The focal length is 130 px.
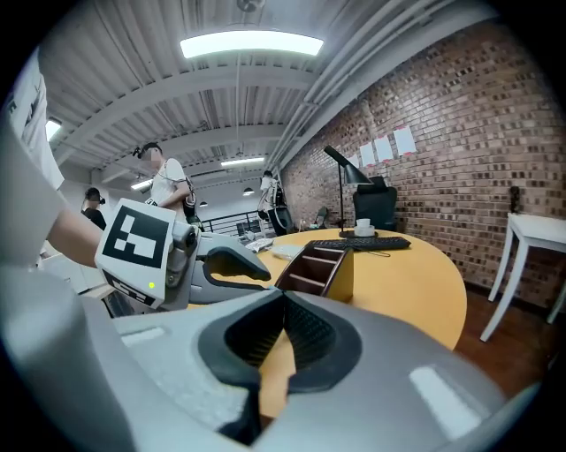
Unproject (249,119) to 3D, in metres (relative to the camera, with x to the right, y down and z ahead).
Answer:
(-0.764, -2.330, 2.438)

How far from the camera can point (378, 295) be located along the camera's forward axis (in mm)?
245

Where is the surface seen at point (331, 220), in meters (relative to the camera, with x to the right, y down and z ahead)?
(0.982, -0.102, 2.719)

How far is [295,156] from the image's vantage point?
11.789 ft

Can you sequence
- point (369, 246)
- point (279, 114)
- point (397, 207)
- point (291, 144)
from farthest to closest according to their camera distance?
1. point (291, 144)
2. point (279, 114)
3. point (397, 207)
4. point (369, 246)

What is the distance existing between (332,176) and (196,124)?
3.00 meters

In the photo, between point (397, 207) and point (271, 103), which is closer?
point (397, 207)

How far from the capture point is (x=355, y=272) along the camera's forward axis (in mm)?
361

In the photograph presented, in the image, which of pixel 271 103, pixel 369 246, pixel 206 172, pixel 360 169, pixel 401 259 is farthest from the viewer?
pixel 206 172

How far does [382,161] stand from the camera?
136.1 cm

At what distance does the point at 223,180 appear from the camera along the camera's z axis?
4.33 metres

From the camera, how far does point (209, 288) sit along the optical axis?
5.17 inches

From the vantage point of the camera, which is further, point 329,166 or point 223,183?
point 223,183

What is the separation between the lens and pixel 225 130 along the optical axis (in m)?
2.48

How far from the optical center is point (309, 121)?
2.51m

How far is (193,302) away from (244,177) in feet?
16.27

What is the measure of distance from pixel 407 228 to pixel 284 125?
333.1cm

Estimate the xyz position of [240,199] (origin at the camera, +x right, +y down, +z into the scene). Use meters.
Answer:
(-1.587, -0.901, 4.587)

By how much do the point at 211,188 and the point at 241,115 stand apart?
110.76 inches

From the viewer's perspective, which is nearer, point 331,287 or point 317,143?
point 331,287

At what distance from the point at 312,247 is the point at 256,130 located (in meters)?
3.37

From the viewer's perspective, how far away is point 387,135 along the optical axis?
1.17m

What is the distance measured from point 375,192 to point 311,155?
6.715 feet
